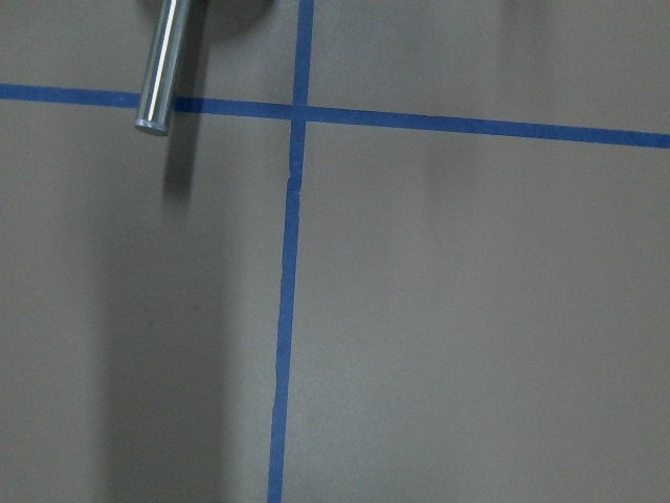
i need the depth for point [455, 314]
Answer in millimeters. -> 343
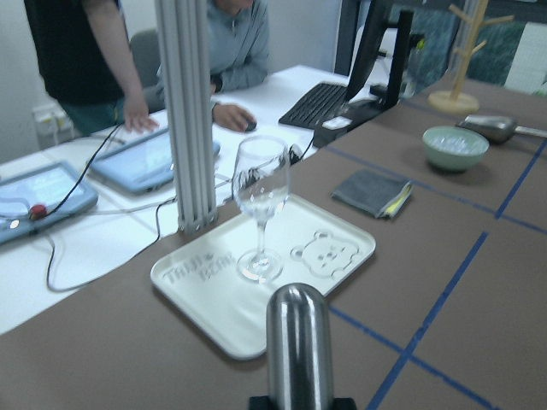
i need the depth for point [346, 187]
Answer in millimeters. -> 789
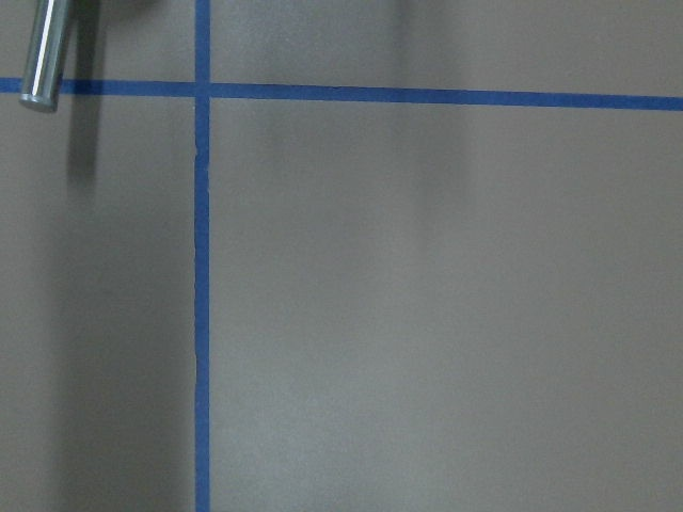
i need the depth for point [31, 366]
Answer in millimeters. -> 330
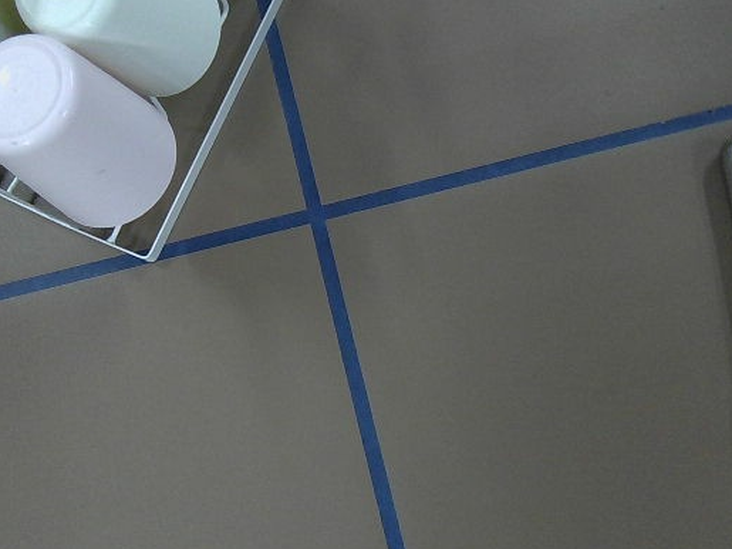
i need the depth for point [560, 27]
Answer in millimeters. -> 448
